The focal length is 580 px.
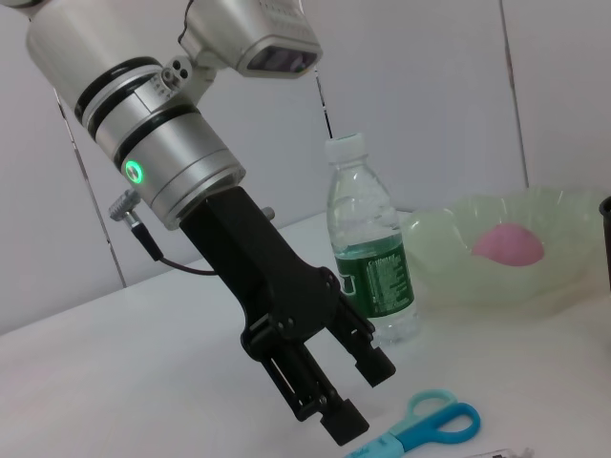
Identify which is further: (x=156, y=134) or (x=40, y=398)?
(x=40, y=398)

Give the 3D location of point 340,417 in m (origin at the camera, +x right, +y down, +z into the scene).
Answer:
(0.016, 0.102, 0.317)

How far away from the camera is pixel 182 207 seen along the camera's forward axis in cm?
31.4

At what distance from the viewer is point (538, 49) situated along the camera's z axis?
1.994 feet

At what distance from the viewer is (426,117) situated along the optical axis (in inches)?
30.99

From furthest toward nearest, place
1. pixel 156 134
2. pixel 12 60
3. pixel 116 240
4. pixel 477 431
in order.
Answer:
pixel 116 240, pixel 12 60, pixel 477 431, pixel 156 134

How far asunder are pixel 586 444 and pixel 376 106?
62.8 cm

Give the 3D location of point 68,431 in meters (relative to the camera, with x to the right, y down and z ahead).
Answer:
(-0.200, 0.166, 0.480)

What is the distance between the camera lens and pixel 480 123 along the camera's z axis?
71.0 cm

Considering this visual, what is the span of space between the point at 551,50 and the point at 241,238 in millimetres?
443

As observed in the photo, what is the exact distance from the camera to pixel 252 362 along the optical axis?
52.2 centimetres

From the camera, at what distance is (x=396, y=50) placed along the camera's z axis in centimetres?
78.9

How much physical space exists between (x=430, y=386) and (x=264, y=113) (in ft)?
2.046

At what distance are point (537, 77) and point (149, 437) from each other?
51.6 centimetres

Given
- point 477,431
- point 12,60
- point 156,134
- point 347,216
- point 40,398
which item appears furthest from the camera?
point 12,60

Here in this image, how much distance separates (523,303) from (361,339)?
21.8 centimetres

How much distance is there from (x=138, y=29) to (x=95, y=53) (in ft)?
1.880

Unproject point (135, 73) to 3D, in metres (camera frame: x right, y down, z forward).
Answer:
(-0.094, -0.083, 0.310)

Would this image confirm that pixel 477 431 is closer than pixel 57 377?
Yes

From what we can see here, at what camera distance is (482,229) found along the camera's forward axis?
64.4cm

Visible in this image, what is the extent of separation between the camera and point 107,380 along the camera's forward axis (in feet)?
1.835

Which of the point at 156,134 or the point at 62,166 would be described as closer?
the point at 156,134

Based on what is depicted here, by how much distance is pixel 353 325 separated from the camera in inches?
13.85
